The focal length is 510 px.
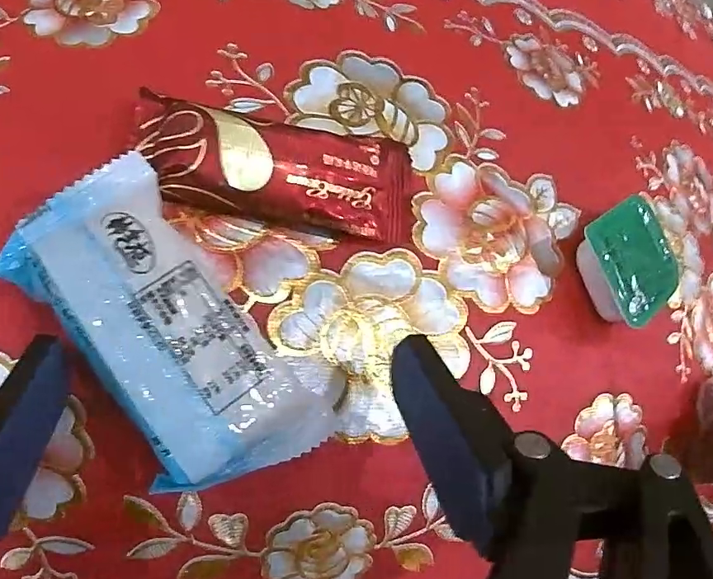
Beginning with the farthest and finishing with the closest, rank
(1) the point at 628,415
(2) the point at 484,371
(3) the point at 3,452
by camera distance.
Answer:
1. (1) the point at 628,415
2. (2) the point at 484,371
3. (3) the point at 3,452

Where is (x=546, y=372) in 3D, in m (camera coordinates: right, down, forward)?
(0.067, 0.030, 0.167)

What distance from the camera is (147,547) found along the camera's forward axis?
109 millimetres

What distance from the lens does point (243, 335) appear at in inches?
4.46

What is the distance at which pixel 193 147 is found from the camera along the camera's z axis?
0.128m

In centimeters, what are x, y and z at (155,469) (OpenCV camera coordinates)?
(-4.7, 4.7, 11.5)

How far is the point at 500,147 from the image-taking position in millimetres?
187

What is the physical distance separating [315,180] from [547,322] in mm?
96

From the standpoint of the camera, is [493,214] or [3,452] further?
[493,214]

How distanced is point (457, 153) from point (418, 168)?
2.0cm

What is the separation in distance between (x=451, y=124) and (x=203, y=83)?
9.1 centimetres

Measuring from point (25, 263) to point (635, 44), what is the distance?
0.344 meters

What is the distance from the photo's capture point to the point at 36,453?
0.081 m

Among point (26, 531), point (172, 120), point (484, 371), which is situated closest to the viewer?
point (26, 531)

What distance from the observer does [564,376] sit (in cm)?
16.9

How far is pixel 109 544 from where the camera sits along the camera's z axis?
0.345ft

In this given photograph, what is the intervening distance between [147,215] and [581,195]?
171mm

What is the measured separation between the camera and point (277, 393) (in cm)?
11.5

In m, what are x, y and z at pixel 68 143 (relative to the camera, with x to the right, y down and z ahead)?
(-0.082, -0.041, 0.125)

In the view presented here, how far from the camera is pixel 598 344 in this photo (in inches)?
7.08

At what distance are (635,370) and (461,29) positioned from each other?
161mm

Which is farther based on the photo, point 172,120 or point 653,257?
point 653,257

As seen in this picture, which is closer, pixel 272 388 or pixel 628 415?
pixel 272 388
